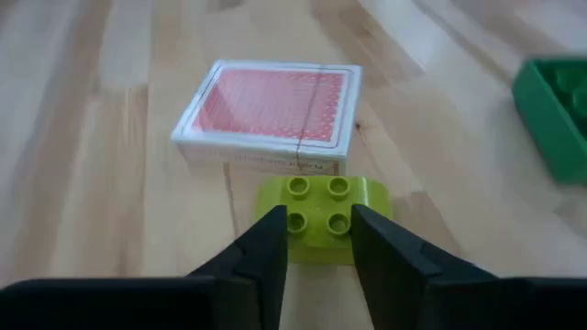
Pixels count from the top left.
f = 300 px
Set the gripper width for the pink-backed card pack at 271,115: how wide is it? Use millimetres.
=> 92 millimeters
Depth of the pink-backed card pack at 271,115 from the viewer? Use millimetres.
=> 155 millimeters
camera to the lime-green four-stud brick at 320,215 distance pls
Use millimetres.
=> 114 millimeters
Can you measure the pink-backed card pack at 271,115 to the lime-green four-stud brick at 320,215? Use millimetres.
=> 65 millimeters
